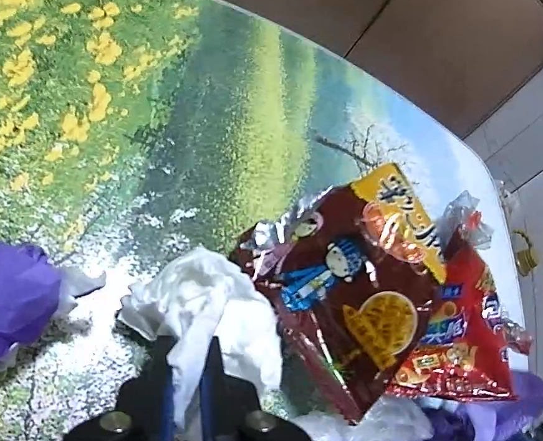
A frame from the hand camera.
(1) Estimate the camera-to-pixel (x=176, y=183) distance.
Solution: 0.18 m.
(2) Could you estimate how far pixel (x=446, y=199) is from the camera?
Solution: 0.31 m.
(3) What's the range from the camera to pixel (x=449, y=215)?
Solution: 0.28 m.
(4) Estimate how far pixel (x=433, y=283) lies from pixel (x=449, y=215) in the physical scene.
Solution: 0.15 m.
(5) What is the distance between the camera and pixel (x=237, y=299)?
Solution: 0.13 m.
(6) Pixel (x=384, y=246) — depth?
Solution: 0.16 m.
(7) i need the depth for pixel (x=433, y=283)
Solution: 0.15 m.
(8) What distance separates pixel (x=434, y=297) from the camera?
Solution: 0.15 m.
